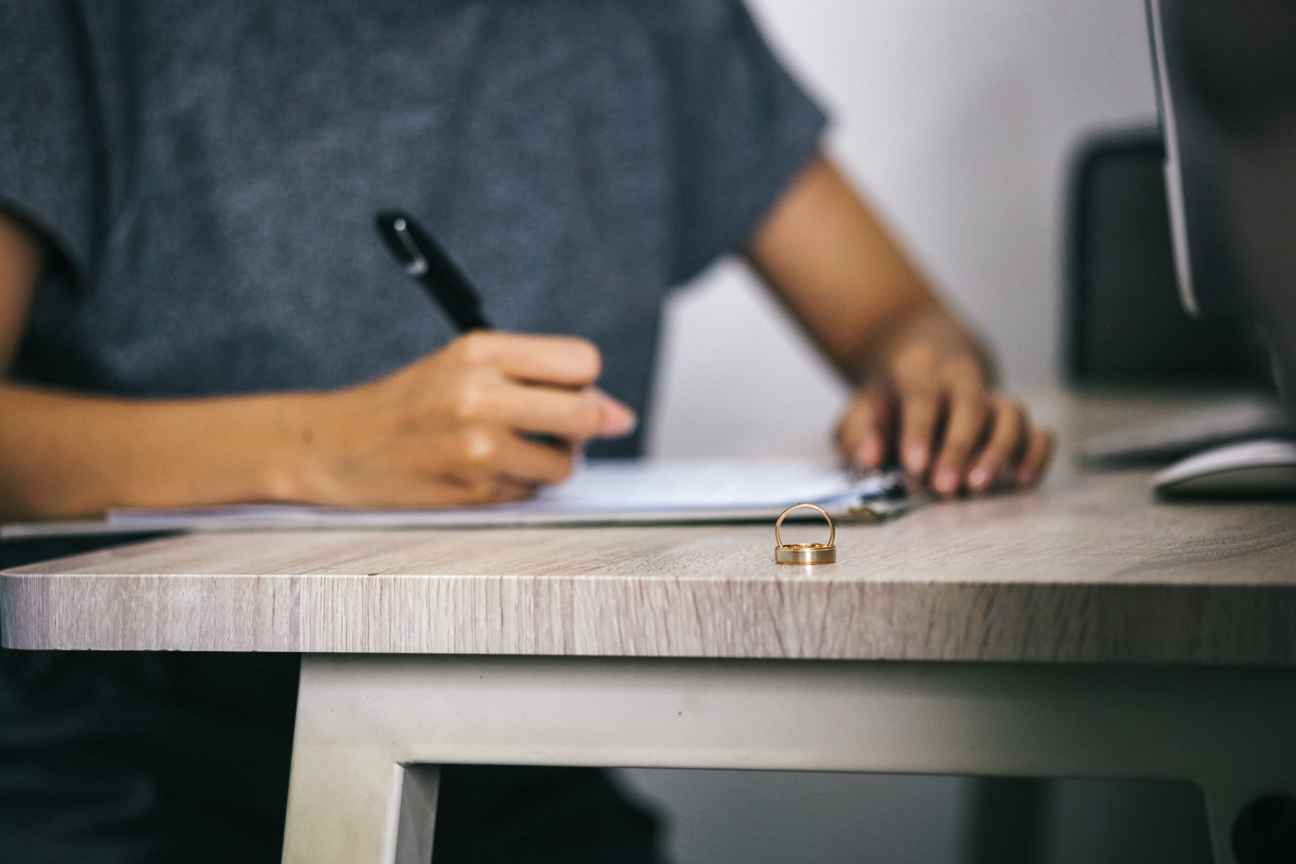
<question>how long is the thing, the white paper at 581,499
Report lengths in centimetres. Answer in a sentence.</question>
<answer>The estimated length of the white paper at 581,499 is 30.7 centimetres.</answer>
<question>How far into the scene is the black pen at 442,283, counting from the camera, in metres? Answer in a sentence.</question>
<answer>The z-distance from the camera to the black pen at 442,283 is 0.576 metres.</answer>
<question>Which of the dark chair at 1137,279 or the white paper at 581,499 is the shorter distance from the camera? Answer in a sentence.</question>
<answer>Comparing how far the dark chair at 1137,279 and the white paper at 581,499 are from the camera, the nearer is the white paper.</answer>
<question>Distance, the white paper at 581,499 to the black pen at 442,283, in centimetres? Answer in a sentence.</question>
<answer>From the white paper at 581,499 to the black pen at 442,283 it is 10.9 centimetres.</answer>
